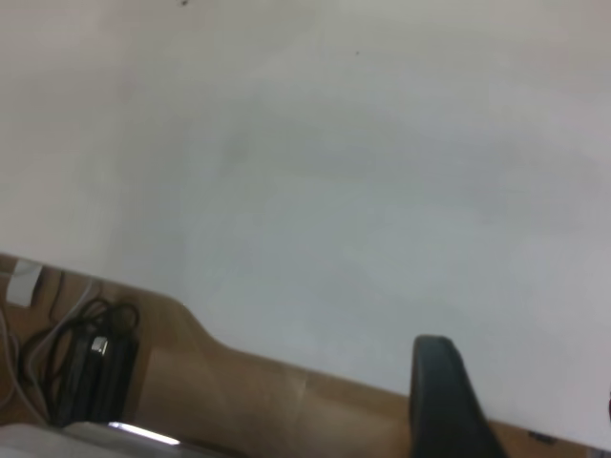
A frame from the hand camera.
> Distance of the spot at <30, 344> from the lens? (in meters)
1.378 meters
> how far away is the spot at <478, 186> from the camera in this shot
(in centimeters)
42.9 centimeters
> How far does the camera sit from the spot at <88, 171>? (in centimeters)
46.6 centimeters
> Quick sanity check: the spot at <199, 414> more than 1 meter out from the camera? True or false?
True
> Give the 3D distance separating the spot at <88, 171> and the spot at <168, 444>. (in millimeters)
678 millimeters
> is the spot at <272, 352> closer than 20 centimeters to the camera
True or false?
False
